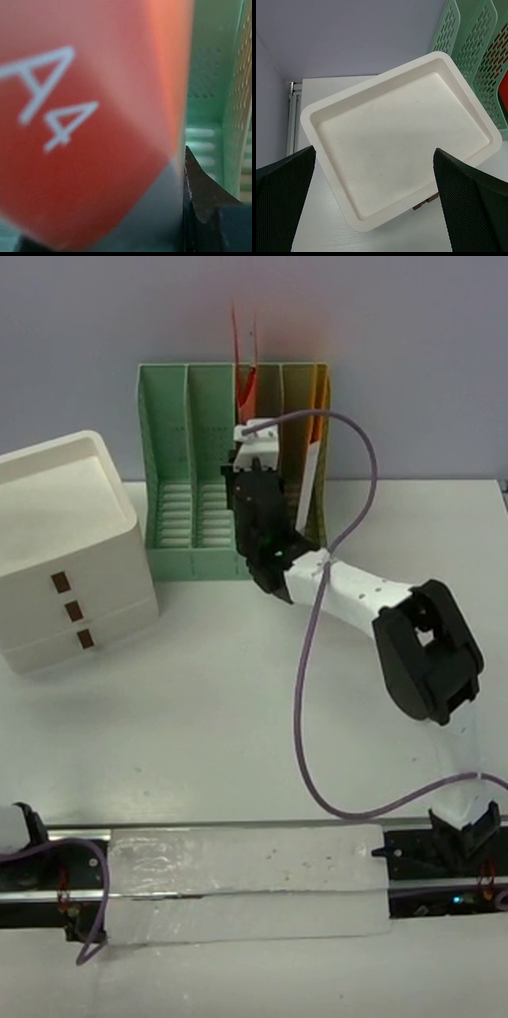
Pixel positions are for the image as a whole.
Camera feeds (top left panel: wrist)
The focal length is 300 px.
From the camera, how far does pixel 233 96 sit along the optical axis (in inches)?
12.36

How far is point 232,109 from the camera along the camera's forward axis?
0.32 meters

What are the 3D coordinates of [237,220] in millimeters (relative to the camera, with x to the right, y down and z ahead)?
(12, 10, 32)

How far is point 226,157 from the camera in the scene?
36.6cm

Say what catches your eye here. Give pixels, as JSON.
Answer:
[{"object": "red folder", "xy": [56, 86]}, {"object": "green divider", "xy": [247, 86]}]

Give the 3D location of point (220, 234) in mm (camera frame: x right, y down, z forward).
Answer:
(10, 12, 31)

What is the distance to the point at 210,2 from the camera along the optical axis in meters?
0.27

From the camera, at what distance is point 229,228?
1.23 inches

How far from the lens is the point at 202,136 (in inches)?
16.00

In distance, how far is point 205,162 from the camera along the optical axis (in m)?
0.39

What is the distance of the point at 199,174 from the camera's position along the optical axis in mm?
100

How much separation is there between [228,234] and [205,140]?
385 mm
